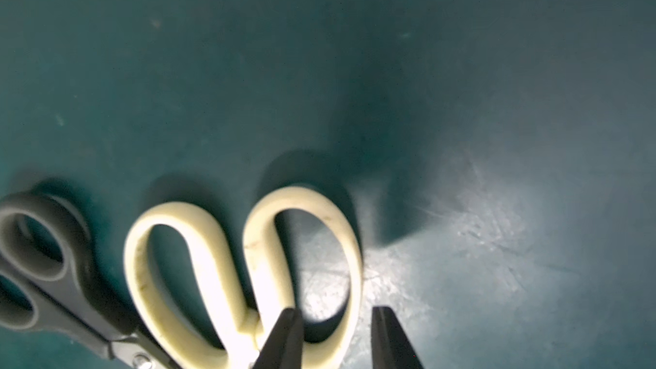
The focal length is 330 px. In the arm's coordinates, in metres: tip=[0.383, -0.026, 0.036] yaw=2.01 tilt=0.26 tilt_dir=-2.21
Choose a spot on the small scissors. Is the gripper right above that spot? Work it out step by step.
Small scissors: at (77, 308)
Where the gripper would land: (328, 286)
Gap right in the image ≈ -0.097 m
Gap up in the image ≈ -0.014 m
Image right, in the arm's axes = (cos(yaw), sin(yaw)) = (cos(2.01), sin(2.01)) = (-0.425, 0.905)
Image up, in the arm's axes = (-sin(yaw), cos(yaw)) = (-0.905, -0.425)
Move = gap right × image right + gap up × image up = -0.097 × (-0.425, 0.905) + (-0.014) × (-0.905, -0.425) = (0.054, -0.082) m
Target = tip + move = (0.383, -0.026) + (0.054, -0.082) = (0.437, -0.108) m
Length of the move = √(0.054² + (-0.082)²) = 0.098 m
Lined up (within 0.02 m)? 0.098 ≥ 0.02, so no
